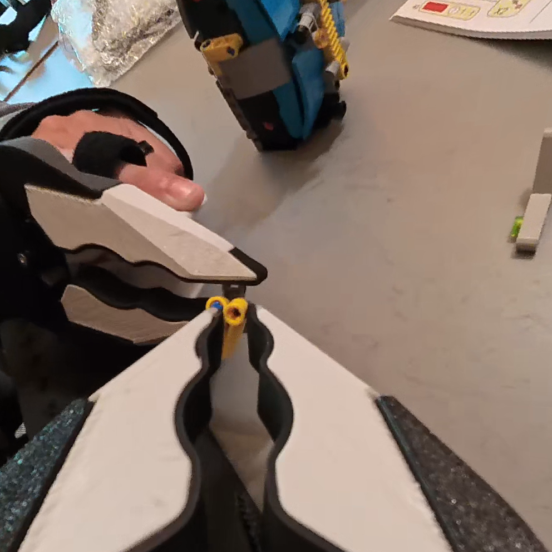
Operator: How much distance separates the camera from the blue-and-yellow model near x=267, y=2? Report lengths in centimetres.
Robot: 23.2 centimetres
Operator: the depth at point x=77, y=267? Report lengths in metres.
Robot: 0.216 metres
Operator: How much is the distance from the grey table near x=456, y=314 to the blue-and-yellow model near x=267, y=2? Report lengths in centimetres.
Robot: 16.6 centimetres
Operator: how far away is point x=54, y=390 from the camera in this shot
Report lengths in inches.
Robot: 10.1 inches
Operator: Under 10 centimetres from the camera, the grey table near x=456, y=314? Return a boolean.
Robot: False
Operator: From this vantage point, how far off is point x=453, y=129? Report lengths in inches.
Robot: 10.5 inches
